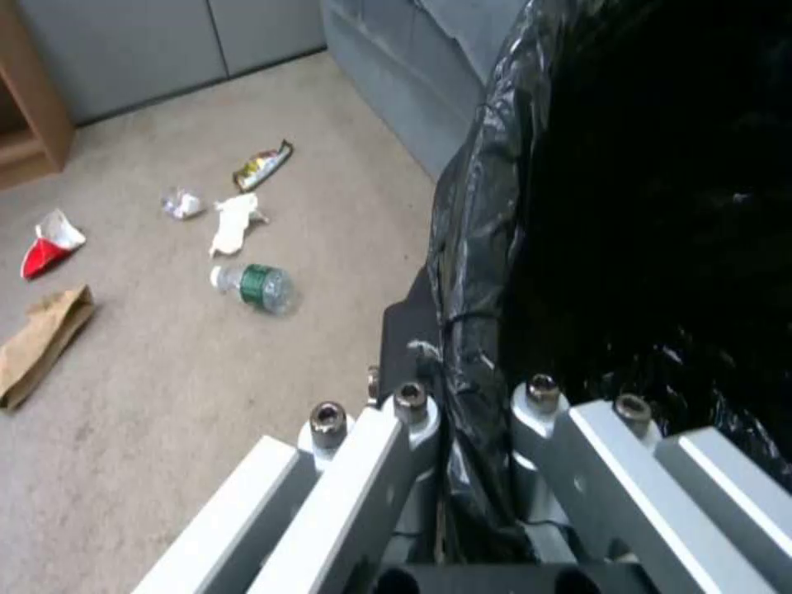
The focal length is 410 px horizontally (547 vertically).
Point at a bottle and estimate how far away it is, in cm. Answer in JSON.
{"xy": [265, 287], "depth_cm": 70.2}
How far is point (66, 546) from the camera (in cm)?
51.4
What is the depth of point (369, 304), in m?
0.719
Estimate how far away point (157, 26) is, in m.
1.383
